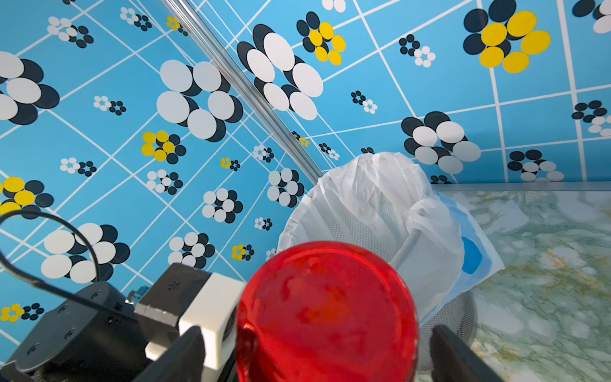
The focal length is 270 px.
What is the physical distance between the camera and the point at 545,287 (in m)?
0.40

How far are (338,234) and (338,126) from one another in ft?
1.10

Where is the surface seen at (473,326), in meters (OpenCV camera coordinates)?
(0.269, 0.202, 0.423)

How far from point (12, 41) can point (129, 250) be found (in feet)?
1.48

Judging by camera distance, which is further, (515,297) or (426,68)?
(426,68)

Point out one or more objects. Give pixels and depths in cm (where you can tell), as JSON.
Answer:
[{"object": "white bag", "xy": [367, 203], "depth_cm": 46.8}, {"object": "bucket", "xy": [454, 321]}]

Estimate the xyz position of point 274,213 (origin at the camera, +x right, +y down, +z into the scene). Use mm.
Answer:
(-98, 66, 877)

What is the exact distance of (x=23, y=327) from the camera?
548 mm

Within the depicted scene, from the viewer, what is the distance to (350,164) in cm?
44.3

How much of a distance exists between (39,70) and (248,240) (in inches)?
23.26

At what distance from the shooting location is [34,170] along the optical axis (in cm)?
55.2

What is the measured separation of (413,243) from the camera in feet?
0.89

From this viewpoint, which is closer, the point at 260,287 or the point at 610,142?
the point at 260,287

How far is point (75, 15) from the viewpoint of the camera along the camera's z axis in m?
0.58

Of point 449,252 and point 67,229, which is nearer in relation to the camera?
point 449,252

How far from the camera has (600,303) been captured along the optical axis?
350mm

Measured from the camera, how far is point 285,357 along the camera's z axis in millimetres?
79

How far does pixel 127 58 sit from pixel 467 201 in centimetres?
83.9
